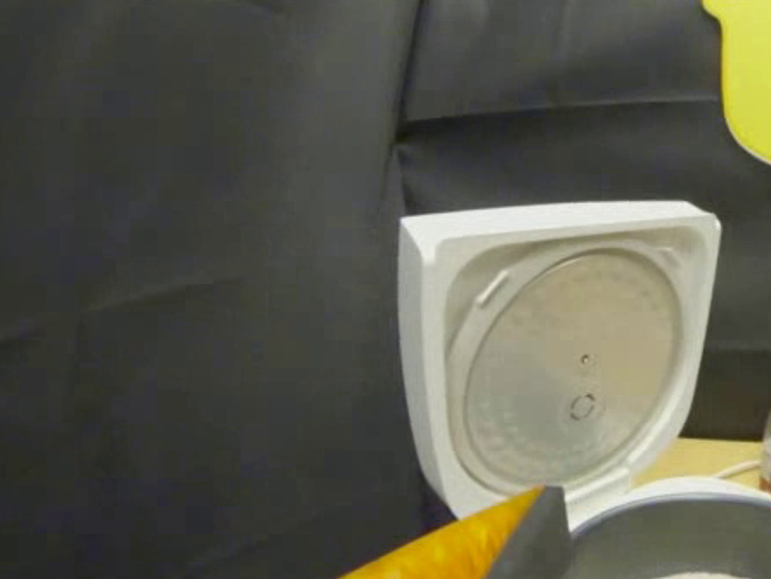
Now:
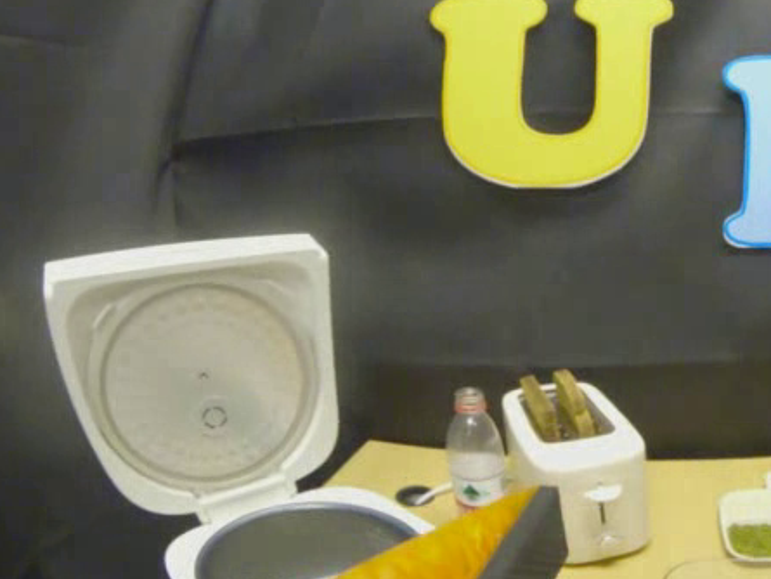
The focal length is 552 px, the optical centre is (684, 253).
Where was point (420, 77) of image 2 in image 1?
[689, 61]
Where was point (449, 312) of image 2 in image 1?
[728, 296]
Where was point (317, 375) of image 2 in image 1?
[685, 354]
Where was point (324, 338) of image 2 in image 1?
[702, 314]
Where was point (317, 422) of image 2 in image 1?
[673, 406]
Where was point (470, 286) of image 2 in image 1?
[752, 270]
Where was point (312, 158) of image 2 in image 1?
[575, 140]
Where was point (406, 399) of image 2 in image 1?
hidden
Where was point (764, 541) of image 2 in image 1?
out of view
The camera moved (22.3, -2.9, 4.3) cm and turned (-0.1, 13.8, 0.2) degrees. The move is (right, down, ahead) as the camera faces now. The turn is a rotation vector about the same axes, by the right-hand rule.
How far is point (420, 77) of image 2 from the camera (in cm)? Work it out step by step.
Match in image 1: (689, 61)
Lens distortion: too large to triangulate
Estimated depth ≈ 72.4 cm
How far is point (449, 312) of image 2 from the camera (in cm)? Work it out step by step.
Match in image 1: (728, 296)
Lens distortion: too large to triangulate
Estimated depth ≈ 78.1 cm
